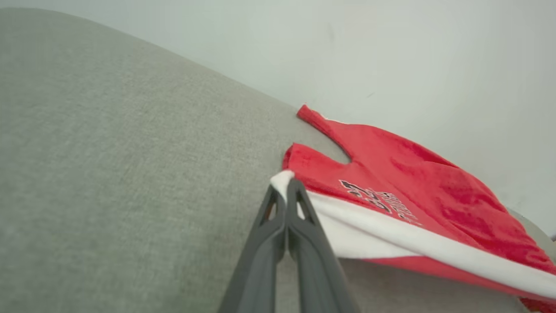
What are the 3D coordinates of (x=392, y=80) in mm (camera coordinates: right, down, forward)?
(273, -181, 588)

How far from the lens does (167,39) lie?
1.712 ft

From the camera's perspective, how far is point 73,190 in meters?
0.123

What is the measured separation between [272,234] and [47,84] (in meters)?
0.202

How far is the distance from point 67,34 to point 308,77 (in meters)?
0.450

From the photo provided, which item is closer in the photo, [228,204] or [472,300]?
[228,204]

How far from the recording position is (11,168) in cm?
11.8

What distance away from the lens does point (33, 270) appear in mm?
96

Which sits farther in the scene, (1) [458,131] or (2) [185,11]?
(1) [458,131]

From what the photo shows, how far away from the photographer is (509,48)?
1.762 ft

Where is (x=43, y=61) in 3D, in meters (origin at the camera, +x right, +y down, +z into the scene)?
(-0.187, -0.076, 0.188)

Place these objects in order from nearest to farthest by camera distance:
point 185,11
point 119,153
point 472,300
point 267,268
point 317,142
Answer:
point 267,268 < point 119,153 < point 472,300 < point 317,142 < point 185,11

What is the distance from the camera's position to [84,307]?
9.5 centimetres

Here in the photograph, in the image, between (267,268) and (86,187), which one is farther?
(86,187)

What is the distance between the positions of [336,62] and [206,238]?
526 mm

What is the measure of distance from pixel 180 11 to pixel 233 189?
18.82 inches

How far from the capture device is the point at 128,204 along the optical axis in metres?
0.129

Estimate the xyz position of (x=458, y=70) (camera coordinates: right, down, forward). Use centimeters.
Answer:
(42.5, -20.3, 57.1)

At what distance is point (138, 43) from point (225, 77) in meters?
0.106

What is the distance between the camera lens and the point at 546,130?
682 mm

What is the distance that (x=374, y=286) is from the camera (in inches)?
6.25

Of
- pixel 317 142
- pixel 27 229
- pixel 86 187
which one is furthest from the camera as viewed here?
pixel 317 142

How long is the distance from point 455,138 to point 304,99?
1.495ft
